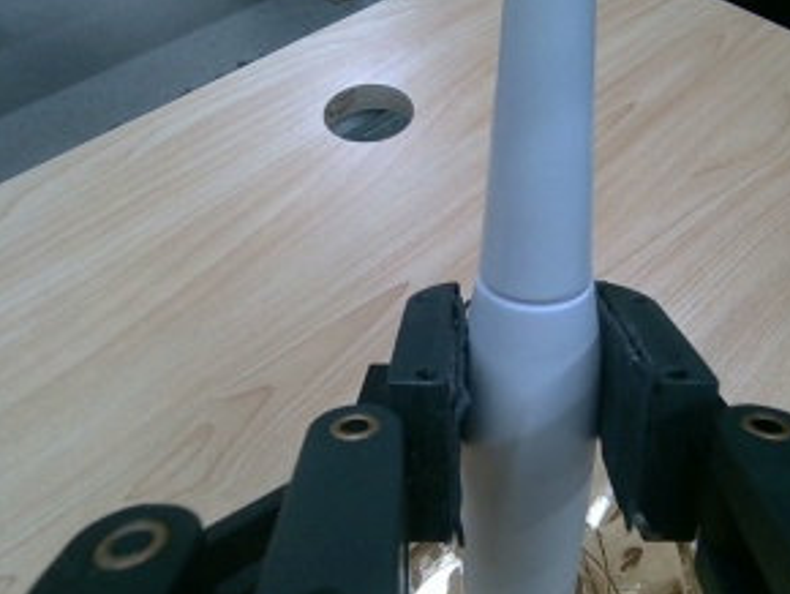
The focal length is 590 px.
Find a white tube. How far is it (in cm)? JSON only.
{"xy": [527, 453], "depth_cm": 9.3}
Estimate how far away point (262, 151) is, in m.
0.309
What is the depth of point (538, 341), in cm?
8.6
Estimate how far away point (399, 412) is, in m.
0.076
